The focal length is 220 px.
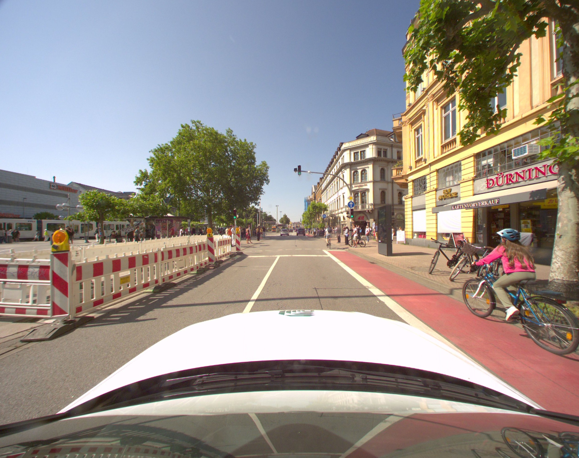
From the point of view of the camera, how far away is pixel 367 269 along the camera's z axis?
7803 mm

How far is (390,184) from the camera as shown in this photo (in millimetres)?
37488

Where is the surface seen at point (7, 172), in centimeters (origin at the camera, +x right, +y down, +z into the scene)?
(-6543, -1237, 4952)

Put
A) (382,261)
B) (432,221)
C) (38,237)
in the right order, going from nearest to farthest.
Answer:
(382,261) < (432,221) < (38,237)

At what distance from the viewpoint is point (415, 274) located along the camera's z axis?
6.73 metres

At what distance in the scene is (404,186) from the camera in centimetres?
2143

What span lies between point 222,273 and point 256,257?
12.9 ft

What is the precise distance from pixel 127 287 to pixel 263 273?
3.69 meters

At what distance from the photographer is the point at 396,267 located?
804 centimetres

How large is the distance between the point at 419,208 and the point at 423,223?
3.97ft

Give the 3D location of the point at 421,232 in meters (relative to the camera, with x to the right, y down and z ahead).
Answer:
(9.79, 0.35, 16.60)

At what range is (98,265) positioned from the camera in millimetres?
4175

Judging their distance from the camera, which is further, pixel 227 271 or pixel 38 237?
pixel 38 237

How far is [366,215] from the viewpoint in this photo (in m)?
37.2

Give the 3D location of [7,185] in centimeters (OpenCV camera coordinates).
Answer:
(-6538, -939, 4946)

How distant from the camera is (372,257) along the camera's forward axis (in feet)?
35.1

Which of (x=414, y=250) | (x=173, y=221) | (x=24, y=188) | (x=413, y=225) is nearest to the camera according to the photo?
(x=414, y=250)

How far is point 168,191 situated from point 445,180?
30080 millimetres

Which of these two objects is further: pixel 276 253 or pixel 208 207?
pixel 208 207

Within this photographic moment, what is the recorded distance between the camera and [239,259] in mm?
11031

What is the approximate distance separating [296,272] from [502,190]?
983 centimetres

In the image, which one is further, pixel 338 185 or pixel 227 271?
pixel 338 185

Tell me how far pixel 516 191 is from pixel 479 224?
3.65 m
